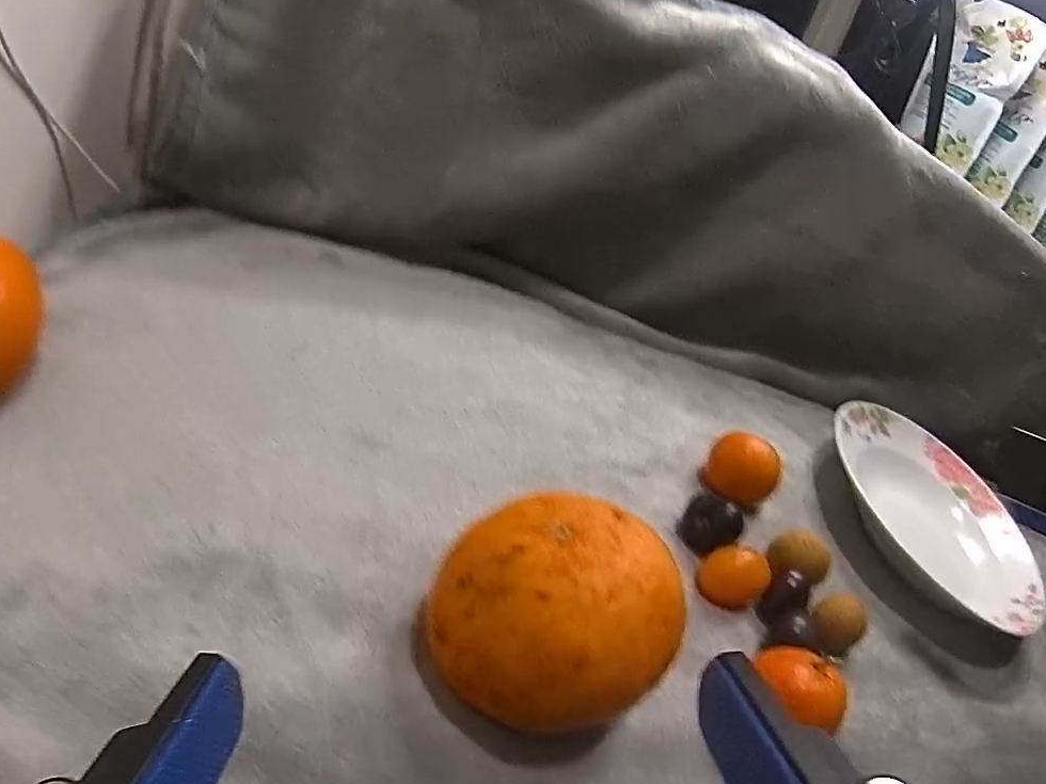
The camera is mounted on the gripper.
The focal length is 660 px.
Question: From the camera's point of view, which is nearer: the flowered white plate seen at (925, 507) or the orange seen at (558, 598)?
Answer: orange

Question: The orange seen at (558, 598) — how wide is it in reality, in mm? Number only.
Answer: 66

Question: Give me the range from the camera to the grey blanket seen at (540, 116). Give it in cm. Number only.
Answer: 30.7

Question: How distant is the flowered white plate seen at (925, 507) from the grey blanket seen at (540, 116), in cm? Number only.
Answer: 33.2

